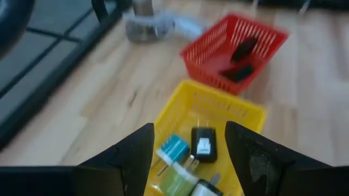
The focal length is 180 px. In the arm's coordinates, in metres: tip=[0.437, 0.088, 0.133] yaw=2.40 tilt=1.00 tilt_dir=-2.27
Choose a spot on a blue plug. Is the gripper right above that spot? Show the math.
Blue plug: pixel (174, 149)
Where the gripper would land: (193, 176)
Gap right in the picture ≈ -0.022 m
Gap up in the picture ≈ 0.031 m
Picture right, in the arm's axes = (cos(yaw), sin(yaw)) = (cos(2.40), sin(2.40)) = (-0.737, 0.675)
Picture up, in the arm's axes = (-sin(yaw), cos(yaw)) = (-0.675, -0.737)
Move = gap right × picture right + gap up × picture up = -0.022 × (-0.737, 0.675) + 0.031 × (-0.675, -0.737) = (-0.005, -0.038) m
Target = tip + move = (0.437, 0.088) + (-0.005, -0.038) = (0.432, 0.050) m
Distance to move = √((-0.005)² + (-0.038)²) = 0.038 m
Lined up (within 0.02 m)? 0.038 ≥ 0.02, so no
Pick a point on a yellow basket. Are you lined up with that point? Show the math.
Yellow basket: pixel (239, 118)
Where the gripper would land: (193, 176)
Gap right in the picture ≈ 0.065 m
Gap up in the picture ≈ 0.071 m
Picture right, in the arm's axes = (cos(yaw), sin(yaw)) = (cos(2.40), sin(2.40)) = (-0.737, 0.675)
Picture up, in the arm's axes = (-sin(yaw), cos(yaw)) = (-0.675, -0.737)
Move = gap right × picture right + gap up × picture up = 0.065 × (-0.737, 0.675) + 0.071 × (-0.675, -0.737) = (-0.096, -0.008) m
Target = tip + move = (0.437, 0.088) + (-0.096, -0.008) = (0.341, 0.080) m
Distance to move = √((-0.096)² + (-0.008)²) = 0.096 m
Lined up (within 0.02 m)? 0.096 ≥ 0.02, so no
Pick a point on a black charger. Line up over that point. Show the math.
Black charger: pixel (203, 144)
Where the gripper would land: (193, 176)
Gap right in the picture ≈ 0.014 m
Gap up in the picture ≈ 0.035 m
Picture right, in the arm's axes = (cos(yaw), sin(yaw)) = (cos(2.40), sin(2.40)) = (-0.737, 0.675)
Picture up, in the arm's axes = (-sin(yaw), cos(yaw)) = (-0.675, -0.737)
Move = gap right × picture right + gap up × picture up = 0.014 × (-0.737, 0.675) + 0.035 × (-0.675, -0.737) = (-0.034, -0.016) m
Target = tip + move = (0.437, 0.088) + (-0.034, -0.016) = (0.403, 0.072) m
Distance to move = √((-0.034)² + (-0.016)²) = 0.038 m
Lined up before moving (within 0.02 m)? 0.038 ≥ 0.02, so no
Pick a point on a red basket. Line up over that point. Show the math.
Red basket: pixel (264, 33)
Where the gripper would land: (193, 176)
Gap right in the picture ≈ 0.138 m
Gap up in the picture ≈ 0.227 m
Picture right, in the arm's axes = (cos(yaw), sin(yaw)) = (cos(2.40), sin(2.40)) = (-0.737, 0.675)
Picture up, in the arm's axes = (-sin(yaw), cos(yaw)) = (-0.675, -0.737)
Move = gap right × picture right + gap up × picture up = 0.138 × (-0.737, 0.675) + 0.227 × (-0.675, -0.737) = (-0.255, -0.074) m
Target = tip + move = (0.437, 0.088) + (-0.255, -0.074) = (0.182, 0.014) m
Distance to move = √((-0.255)² + (-0.074)²) = 0.266 m
Lined up before moving (within 0.02 m)? 0.266 ≥ 0.02, so no
